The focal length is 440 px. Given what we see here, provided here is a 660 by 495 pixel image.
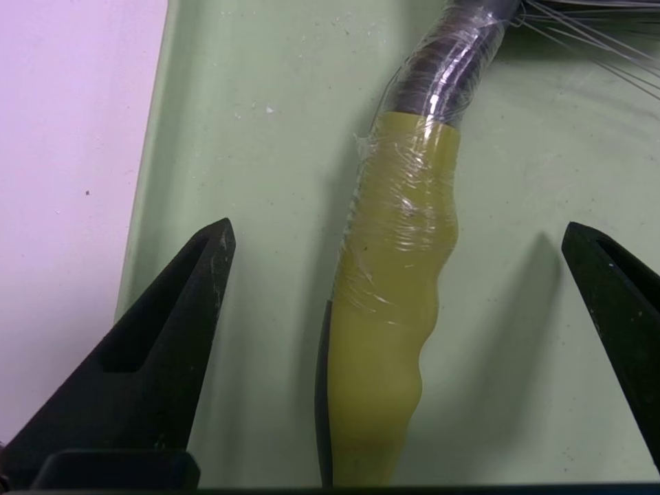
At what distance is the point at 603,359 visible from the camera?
12.9cm

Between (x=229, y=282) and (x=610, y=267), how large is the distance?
0.104 meters

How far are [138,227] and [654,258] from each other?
15.5 cm

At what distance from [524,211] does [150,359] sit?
107mm

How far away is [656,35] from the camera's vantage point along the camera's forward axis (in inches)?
4.84

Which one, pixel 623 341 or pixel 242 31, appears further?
pixel 242 31

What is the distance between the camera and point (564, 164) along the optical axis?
0.418 feet

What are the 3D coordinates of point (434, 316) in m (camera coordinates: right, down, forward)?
(0.027, 0.018, 0.113)

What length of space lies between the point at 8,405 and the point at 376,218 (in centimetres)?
13.8

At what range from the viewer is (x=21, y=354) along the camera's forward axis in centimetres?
15.1

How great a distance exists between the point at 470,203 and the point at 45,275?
13.6 centimetres

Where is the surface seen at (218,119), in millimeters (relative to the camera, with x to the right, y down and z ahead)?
(-33, -39, 138)

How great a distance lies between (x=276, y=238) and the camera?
13.8cm

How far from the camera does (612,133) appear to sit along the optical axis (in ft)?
0.412

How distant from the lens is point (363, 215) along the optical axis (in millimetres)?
107

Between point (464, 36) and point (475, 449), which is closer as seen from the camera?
point (464, 36)

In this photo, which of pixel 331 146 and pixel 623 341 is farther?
pixel 331 146

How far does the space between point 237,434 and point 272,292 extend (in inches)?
1.85

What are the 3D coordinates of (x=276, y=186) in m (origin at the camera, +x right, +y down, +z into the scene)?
(-0.016, -0.018, 0.137)

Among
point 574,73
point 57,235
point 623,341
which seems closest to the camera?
point 623,341

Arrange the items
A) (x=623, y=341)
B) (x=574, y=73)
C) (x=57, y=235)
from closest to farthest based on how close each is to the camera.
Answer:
(x=623, y=341)
(x=574, y=73)
(x=57, y=235)

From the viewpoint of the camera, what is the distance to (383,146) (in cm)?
10.5

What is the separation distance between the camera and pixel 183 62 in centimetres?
13.4
